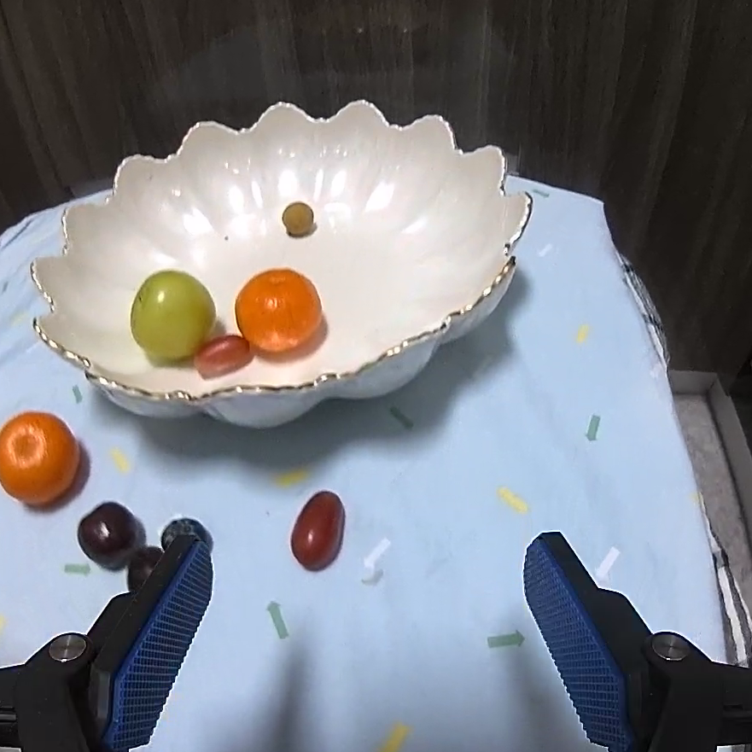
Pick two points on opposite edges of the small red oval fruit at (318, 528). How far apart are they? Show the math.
Physical size ≈ 3.3 cm
Edge pixels: (306, 567), (331, 491)
Apparent size = √((331 − 306)² + (567 − 491)²) = 80 px
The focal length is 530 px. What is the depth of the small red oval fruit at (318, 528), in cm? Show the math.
Distance = focal length × physical size / apparent size = 530 × 3.3 / 80 = 21.9 cm
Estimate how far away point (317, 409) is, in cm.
26.2
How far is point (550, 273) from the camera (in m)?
0.307
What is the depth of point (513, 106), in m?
0.478
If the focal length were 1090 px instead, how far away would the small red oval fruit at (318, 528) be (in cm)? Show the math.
Distance = focal length × physical size / apparent size = 1090 × 3.3 / 80 = 45.0 cm
